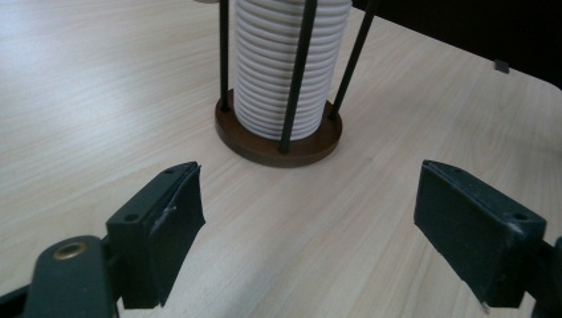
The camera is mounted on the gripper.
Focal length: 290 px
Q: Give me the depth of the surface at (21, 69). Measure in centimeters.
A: Maybe 24.6 cm.
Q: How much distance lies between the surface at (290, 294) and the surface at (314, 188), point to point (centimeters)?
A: Just about 7.7 cm.
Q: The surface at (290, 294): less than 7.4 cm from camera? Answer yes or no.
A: No
